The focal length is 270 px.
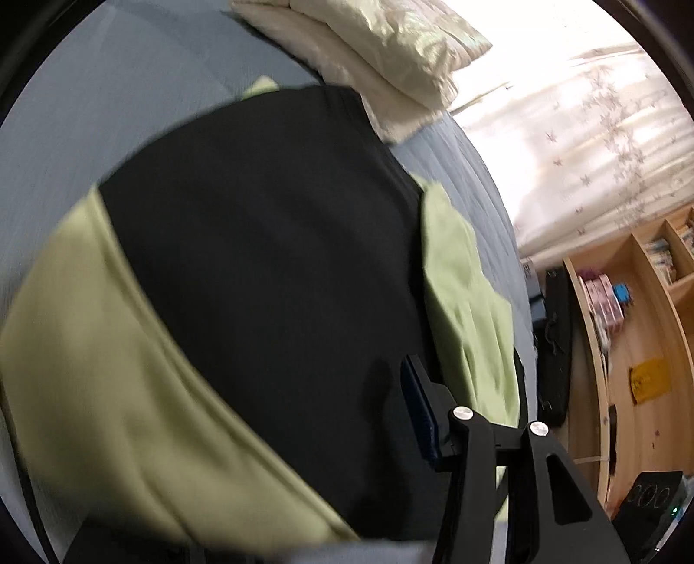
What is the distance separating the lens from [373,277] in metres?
0.134

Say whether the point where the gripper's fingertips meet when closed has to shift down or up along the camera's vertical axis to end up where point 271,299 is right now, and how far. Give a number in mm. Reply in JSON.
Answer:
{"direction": "up", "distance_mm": 33}

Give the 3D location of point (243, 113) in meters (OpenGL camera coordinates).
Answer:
(-0.053, 0.092, -0.106)

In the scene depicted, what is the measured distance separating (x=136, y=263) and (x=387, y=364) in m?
0.111

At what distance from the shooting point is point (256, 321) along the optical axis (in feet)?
0.285

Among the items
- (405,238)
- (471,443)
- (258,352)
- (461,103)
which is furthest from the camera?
(461,103)

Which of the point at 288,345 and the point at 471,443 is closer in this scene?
the point at 471,443

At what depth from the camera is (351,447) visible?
0.094 m

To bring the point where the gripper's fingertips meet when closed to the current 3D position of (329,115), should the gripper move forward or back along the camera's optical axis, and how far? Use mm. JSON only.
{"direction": "forward", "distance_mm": 29}

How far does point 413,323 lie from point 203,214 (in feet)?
0.380

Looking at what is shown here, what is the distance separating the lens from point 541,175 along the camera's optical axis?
925 millimetres

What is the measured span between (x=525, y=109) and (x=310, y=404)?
1.320 metres

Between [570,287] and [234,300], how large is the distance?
1387mm

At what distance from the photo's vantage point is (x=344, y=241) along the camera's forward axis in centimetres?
12.9

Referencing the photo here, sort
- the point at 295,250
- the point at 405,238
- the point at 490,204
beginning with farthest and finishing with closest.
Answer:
1. the point at 490,204
2. the point at 405,238
3. the point at 295,250

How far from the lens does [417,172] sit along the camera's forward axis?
304mm

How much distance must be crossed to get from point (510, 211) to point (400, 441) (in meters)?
1.382

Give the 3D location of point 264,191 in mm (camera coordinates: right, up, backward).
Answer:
(-35, 43, -104)

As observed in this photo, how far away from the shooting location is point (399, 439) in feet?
0.366

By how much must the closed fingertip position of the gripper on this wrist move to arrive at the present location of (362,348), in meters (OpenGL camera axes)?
(0.008, 0.011, 0.016)

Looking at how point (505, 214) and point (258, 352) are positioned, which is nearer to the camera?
point (258, 352)

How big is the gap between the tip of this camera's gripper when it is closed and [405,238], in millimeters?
88

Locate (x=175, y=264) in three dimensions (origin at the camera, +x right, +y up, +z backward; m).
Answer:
(-0.054, 0.009, -0.072)

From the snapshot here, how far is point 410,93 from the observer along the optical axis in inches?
8.83

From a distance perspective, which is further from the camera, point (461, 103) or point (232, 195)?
point (461, 103)

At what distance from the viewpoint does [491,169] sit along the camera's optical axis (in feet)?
3.384

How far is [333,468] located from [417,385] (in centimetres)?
4.6
